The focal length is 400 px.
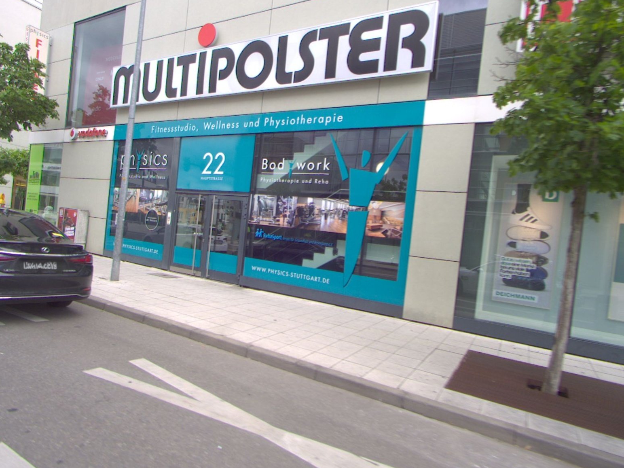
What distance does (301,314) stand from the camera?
24.3ft

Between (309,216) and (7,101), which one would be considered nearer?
(309,216)

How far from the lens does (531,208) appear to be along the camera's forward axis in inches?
316

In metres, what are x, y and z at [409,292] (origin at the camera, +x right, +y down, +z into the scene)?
(1.90, 1.10, 7.85)

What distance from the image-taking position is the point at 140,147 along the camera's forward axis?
12.1 meters

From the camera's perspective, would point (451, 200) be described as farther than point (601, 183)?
Yes

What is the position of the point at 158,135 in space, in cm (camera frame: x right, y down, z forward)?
(-452, -278, 1160)

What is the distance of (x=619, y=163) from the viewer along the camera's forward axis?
13.9ft

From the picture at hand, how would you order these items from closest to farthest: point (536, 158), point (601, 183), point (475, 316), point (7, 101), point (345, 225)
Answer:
point (601, 183) → point (536, 158) → point (475, 316) → point (345, 225) → point (7, 101)

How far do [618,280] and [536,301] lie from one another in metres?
1.32

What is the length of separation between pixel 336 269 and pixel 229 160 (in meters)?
3.88

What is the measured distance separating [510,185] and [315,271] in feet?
14.2

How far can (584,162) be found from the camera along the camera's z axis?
14.1 ft

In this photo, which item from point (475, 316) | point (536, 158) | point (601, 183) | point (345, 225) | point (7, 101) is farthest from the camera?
point (7, 101)

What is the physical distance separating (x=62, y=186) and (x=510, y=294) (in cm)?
1451

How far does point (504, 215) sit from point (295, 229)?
14.3 feet

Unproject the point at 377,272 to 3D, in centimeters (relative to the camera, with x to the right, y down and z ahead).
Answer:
(238, 134, 1465)

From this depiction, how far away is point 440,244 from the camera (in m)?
7.63

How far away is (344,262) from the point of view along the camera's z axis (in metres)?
9.91

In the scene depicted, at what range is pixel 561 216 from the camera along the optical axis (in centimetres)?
777

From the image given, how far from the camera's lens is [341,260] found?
371 inches

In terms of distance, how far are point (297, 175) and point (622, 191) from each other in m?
6.11

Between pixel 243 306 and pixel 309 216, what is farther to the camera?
pixel 309 216
